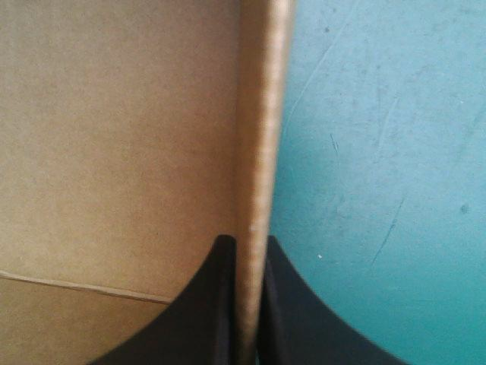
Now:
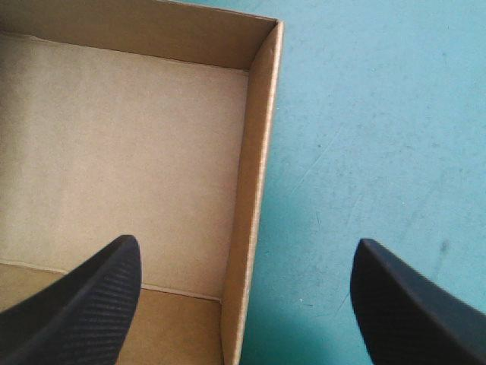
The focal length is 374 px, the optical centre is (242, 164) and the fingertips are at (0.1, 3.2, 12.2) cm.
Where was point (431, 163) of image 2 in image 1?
out of view
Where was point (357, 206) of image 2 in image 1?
[391, 117]
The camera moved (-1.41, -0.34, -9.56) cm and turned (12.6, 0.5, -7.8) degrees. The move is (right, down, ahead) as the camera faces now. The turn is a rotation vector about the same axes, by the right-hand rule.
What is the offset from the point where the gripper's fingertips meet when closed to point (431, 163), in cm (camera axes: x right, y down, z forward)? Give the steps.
Match in image 1: out of view, so can't triangulate
Depth ≈ 28.6 cm
Right of the camera ≈ 14.3 cm
Down from the camera ≈ -0.1 cm
Offset = (right, down, depth) - fingertips = (14.3, -0.1, 28.6) - (0.1, 3.2, 12.2) = (14.2, -3.3, 16.4) cm
Between the fingers? no
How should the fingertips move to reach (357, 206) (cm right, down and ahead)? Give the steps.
Match in image 1: (391, 117)
Lens distortion: small
Without the rotation = (391, 117) rotated by (-12.6, -0.5, 7.8) degrees = (387, 220)
Parallax in x = 387 - 357 = 30 px
Pixels from centre = 387 - 242 = 145 px
Depth = (focal length × move right - pixels from centre × move ahead) / parallax = (374 × (-1.41) - 145 × (-9.56)) / 30 = (-527.34 - (-1386.2)) / 30 = 858.86 / 30 = 28.6 cm
Right of the camera = (x - centre x) × depth / focal length = (357 - 242) × 28.6 / 374 = 8.8 cm
Down from the camera = (y - centre y) × depth / focal length = (206 - 164) × 28.6 / 374 = 3.2 cm
Offset = (right, down, depth) - fingertips = (8.8, 3.2, 28.6) - (0.1, 3.2, 12.2) = (8.7, 0.0, 16.4) cm
Between the fingers? no
